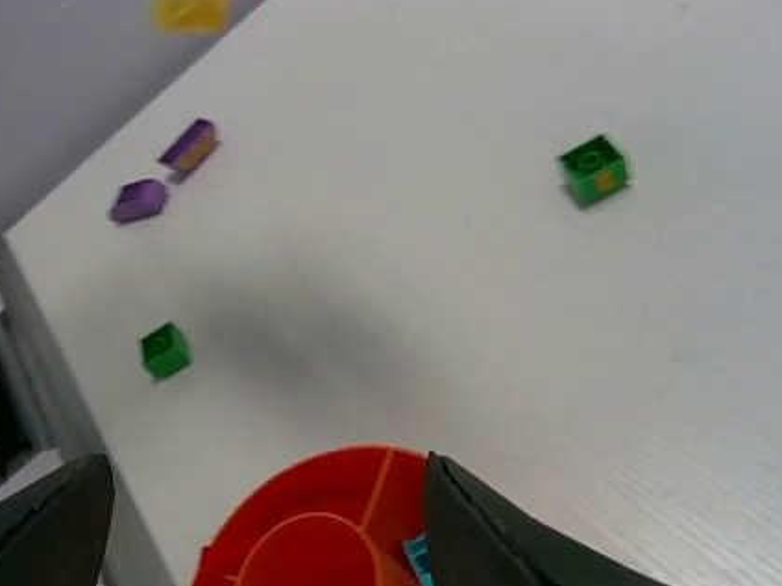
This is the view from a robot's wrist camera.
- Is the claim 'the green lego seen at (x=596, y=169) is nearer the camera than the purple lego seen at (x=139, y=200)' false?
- No.
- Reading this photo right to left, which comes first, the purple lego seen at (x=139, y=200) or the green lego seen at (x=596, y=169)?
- The green lego.
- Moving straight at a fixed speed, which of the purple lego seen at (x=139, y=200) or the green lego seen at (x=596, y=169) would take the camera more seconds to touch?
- The purple lego.
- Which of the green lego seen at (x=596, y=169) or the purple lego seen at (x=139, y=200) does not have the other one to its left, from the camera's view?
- The purple lego.
